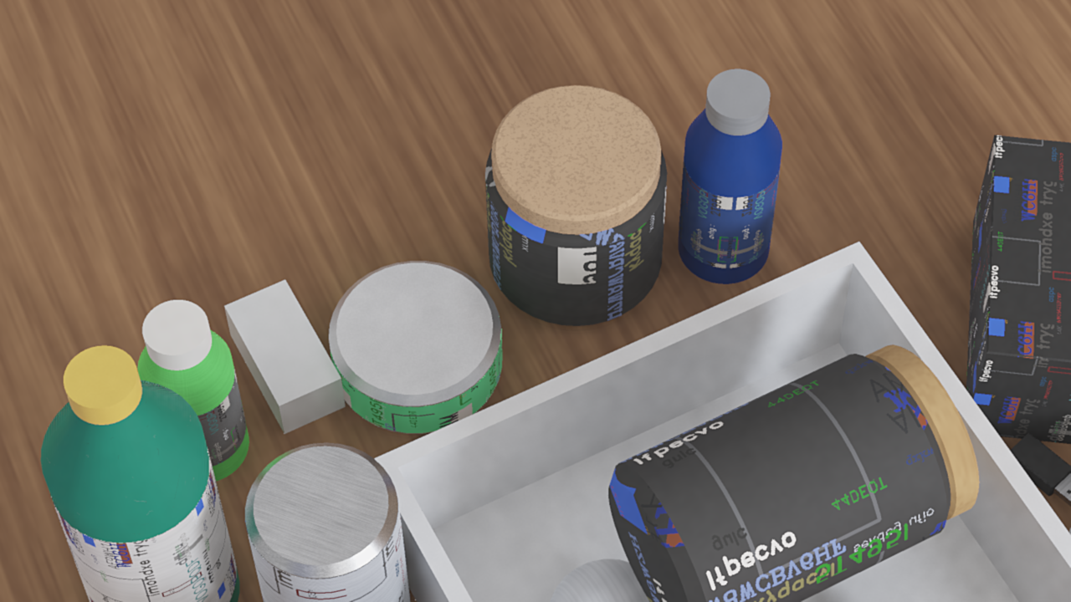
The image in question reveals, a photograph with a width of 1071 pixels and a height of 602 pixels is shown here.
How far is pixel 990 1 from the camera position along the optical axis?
1.349 m

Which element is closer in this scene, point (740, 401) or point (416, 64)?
point (740, 401)

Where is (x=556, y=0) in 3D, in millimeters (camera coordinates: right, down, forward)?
(12, -168, 1352)

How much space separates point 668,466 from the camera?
103.5 centimetres

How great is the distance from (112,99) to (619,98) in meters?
0.298

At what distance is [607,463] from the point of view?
3.894 ft

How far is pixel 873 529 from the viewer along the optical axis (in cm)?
104.0

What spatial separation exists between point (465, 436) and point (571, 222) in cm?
12.0

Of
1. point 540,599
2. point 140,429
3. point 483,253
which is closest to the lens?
point 140,429

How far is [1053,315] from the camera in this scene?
114.6cm

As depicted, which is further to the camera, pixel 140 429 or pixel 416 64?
pixel 416 64

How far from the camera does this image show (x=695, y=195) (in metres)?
1.196

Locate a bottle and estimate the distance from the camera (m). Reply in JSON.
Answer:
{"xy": [197, 378], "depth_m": 1.118}

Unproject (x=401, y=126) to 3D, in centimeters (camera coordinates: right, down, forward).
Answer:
(-7.2, -9.4, 130.5)

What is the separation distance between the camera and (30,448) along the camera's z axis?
1198mm

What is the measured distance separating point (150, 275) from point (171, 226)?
3.2cm

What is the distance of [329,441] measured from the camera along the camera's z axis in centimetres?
119.9

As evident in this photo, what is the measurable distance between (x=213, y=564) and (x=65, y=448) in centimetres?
11.1
